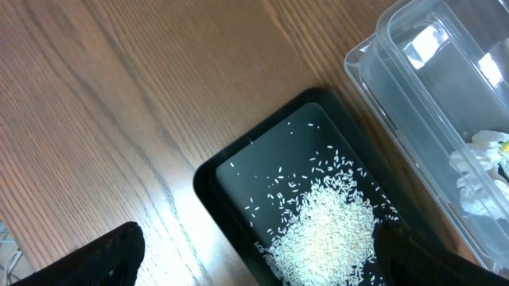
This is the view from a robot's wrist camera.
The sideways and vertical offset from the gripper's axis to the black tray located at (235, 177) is 2.5 cm left and 10.9 cm down.
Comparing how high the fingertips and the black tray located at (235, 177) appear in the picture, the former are lower.
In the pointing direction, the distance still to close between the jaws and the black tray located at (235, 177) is 20.2 cm.
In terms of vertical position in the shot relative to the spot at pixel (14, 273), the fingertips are further up.
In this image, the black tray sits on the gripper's left.
